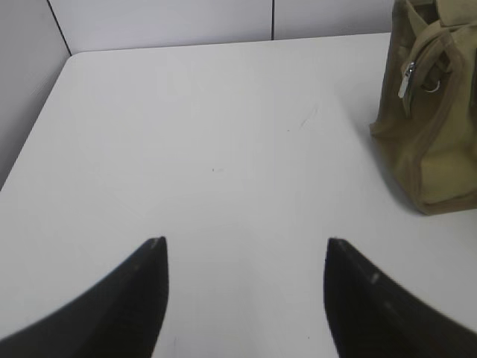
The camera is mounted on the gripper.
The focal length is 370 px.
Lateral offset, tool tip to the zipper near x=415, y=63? Right by 170 millimeters.
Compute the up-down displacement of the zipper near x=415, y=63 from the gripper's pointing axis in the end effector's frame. Up by 37 millimeters.
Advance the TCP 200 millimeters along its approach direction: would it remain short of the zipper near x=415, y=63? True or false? True.
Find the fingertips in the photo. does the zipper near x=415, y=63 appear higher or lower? Higher.
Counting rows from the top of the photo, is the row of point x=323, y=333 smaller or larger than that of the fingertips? Larger.
